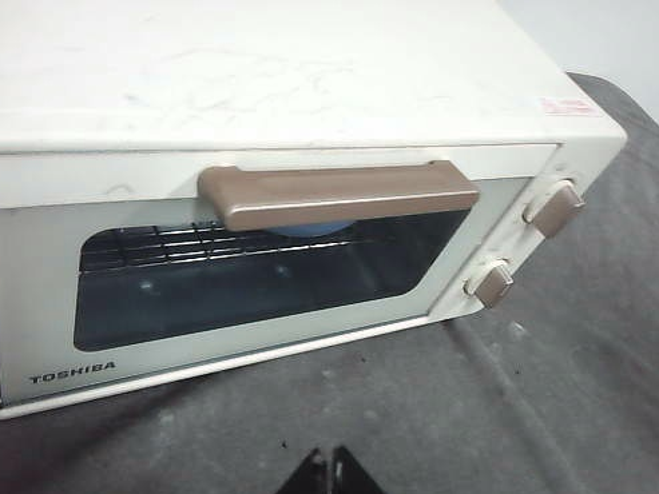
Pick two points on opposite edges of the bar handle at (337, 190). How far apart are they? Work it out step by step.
Real size ≈ 2.2 cm
Opposite edges: (337, 169), (339, 219)
Apparent size = √((339 − 337)² + (219 − 169)²) = 50 px
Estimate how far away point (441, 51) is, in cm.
34.5
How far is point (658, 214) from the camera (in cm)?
80.3
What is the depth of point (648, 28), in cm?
102.5
